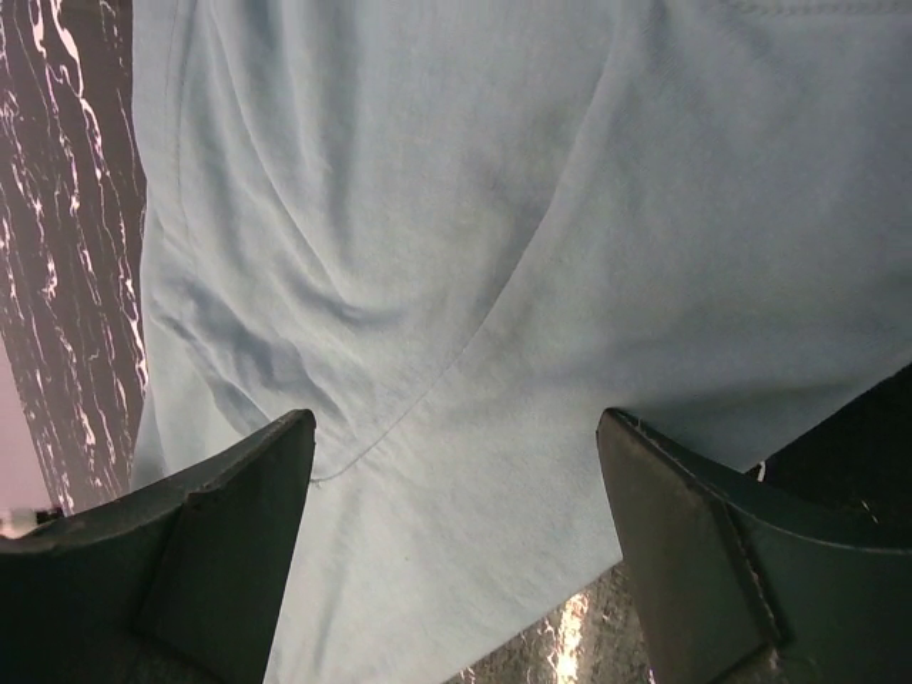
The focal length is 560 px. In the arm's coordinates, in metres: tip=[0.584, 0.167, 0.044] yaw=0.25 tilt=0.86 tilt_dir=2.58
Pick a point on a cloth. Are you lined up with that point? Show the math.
Cloth: pixel (458, 228)
Where the gripper would land if lowered vertically: (506, 394)
Error right in the image ≈ -0.018 m
Error up in the image ≈ 0.048 m
Image right, in the arm's axes = (cos(yaw), sin(yaw)) = (cos(0.25), sin(0.25)) = (0.969, 0.247)
Image up, in the arm's axes = (-sin(yaw), cos(yaw)) = (-0.247, 0.969)
Move = error right * image right + error up * image up = -0.018 * (0.969, 0.247) + 0.048 * (-0.247, 0.969) = (-0.029, 0.042) m
New position = tip + move = (0.584, 0.167) + (-0.029, 0.042) = (0.555, 0.209) m
Distance to move = sqrt((-0.029)^2 + 0.042^2) = 0.051 m
Lined up (within 0.02 m)? 0.051 >= 0.02, so no
